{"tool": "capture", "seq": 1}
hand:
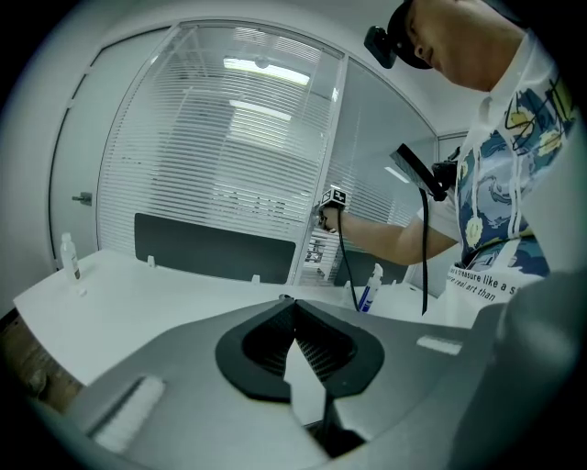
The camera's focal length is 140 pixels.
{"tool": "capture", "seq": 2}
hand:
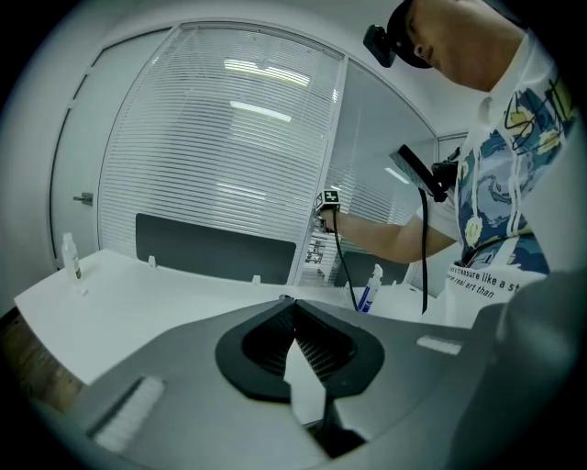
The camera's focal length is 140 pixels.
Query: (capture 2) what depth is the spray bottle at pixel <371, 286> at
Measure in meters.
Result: approx. 0.582 m
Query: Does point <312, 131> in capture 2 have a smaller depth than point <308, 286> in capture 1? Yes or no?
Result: yes
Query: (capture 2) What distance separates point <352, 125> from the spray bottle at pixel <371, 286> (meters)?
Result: approx. 0.913 m
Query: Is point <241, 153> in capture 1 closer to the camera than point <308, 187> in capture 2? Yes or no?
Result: yes
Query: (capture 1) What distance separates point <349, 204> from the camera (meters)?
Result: approx. 0.757 m
